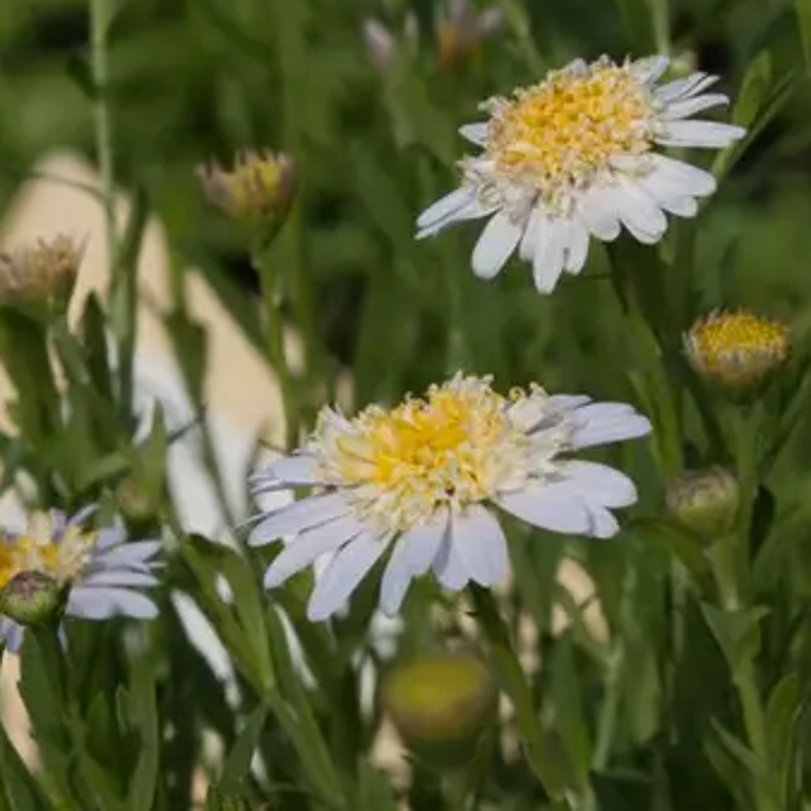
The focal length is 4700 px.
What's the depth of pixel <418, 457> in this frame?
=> 34.5cm
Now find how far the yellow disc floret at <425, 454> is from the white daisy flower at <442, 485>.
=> 0.3cm
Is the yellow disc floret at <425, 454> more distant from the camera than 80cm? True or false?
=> false
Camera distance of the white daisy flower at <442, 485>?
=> 34.4cm
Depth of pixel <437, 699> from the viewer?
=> 34.1cm
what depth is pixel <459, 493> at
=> 34.3cm
